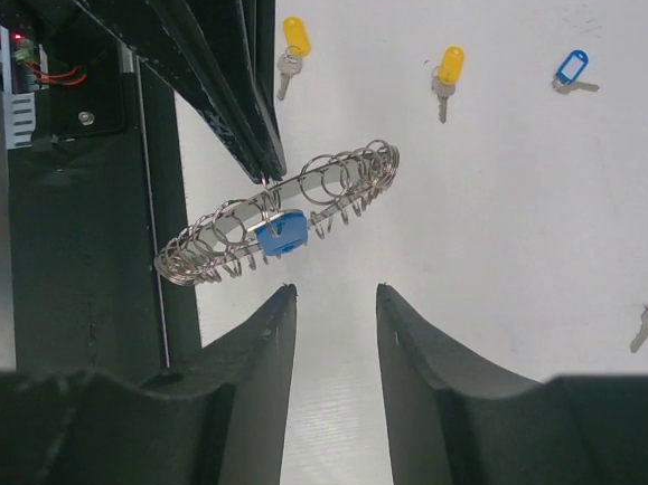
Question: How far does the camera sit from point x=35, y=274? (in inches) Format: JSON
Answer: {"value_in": 16.4}

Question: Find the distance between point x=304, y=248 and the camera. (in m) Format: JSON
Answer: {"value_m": 0.435}

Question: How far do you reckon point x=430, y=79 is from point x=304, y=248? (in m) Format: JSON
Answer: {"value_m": 0.229}

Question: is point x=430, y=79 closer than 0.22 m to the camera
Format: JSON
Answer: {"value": false}

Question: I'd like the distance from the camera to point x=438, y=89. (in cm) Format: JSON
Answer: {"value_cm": 46.6}

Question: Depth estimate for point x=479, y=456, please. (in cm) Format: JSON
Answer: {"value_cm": 5.3}

